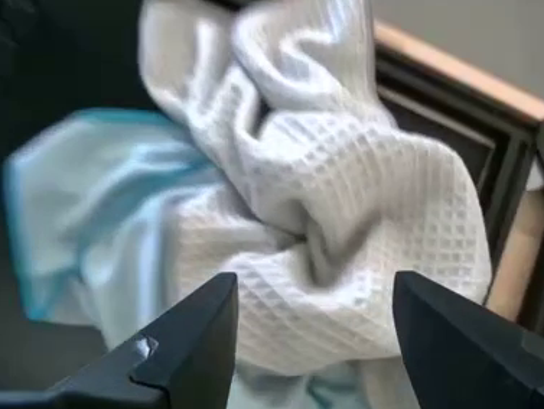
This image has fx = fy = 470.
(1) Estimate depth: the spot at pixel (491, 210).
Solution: 30.7 centimetres
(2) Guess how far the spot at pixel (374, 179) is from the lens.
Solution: 25.0 centimetres
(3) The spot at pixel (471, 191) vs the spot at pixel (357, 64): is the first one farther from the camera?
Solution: no
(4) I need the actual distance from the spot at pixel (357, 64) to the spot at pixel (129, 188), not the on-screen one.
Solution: 16.0 centimetres
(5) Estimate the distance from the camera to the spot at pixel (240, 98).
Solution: 27.4 centimetres
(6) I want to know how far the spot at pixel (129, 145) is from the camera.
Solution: 29.3 centimetres
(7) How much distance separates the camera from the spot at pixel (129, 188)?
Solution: 28.2 centimetres
